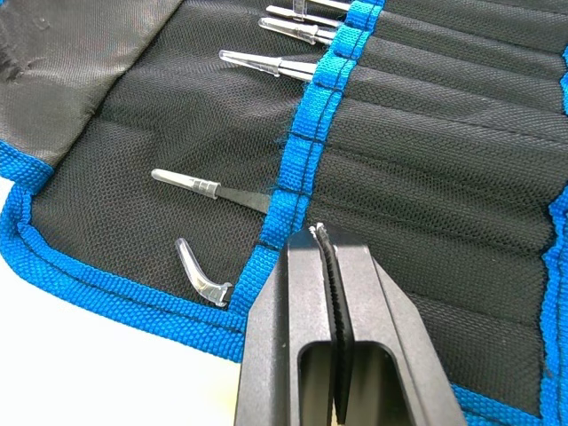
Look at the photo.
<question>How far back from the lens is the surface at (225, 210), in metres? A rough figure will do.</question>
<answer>0.11 m</answer>
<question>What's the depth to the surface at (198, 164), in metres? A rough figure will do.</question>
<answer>0.12 m</answer>
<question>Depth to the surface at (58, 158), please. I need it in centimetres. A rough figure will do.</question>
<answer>12 cm</answer>
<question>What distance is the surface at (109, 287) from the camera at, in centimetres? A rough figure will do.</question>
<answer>10 cm</answer>
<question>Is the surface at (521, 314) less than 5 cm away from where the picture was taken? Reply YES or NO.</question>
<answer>NO</answer>
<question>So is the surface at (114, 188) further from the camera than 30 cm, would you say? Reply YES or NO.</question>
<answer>NO</answer>
